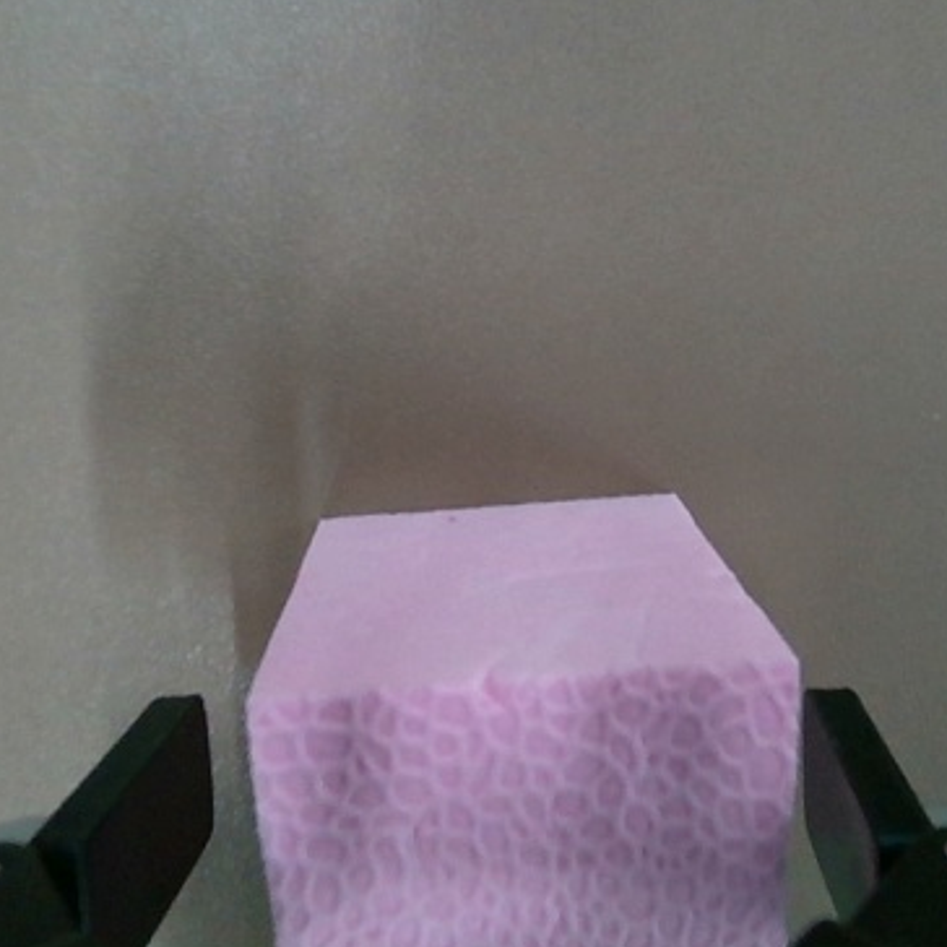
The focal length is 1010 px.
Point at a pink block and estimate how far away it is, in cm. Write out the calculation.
Pixel: (524, 714)
Opposite edges: (251, 729), (797, 729)
Apparent size = 797 - 251 = 546 px
Real size ≈ 5.9 cm
Distance from the camera = focal length * real size / apparent size = 1010 * 5.9 / 546 = 10.9 cm
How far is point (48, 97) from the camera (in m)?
0.15
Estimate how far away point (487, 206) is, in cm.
16.2
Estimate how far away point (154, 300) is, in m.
0.16
